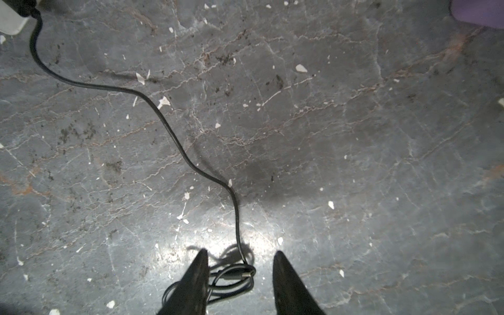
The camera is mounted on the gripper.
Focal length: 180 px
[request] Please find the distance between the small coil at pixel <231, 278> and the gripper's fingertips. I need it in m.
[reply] 0.073 m
